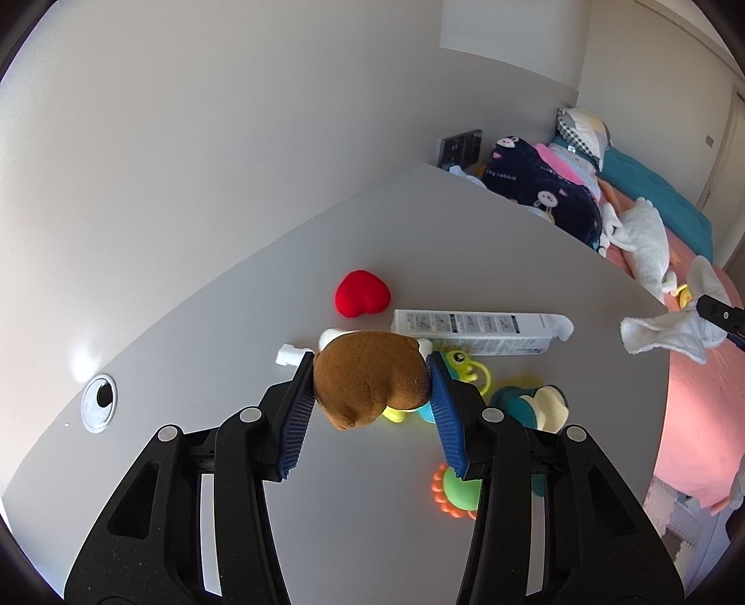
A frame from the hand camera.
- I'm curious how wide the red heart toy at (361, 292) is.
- Roughly 4.6 cm
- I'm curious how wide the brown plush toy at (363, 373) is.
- Roughly 4.0 cm
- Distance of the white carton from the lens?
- Roughly 21.4 cm
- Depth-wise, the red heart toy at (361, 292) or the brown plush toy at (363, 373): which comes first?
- The brown plush toy
